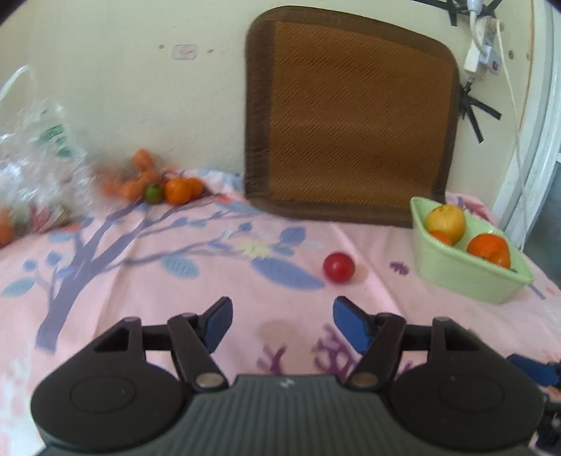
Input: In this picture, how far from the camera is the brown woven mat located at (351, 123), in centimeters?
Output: roughly 37.2 centimeters
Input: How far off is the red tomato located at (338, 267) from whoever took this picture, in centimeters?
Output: roughly 22.8 centimeters
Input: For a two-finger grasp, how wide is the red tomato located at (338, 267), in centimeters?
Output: roughly 3.1 centimeters
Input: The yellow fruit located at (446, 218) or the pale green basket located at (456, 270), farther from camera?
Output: the yellow fruit
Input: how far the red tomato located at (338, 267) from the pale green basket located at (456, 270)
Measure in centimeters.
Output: roughly 13.3 centimeters
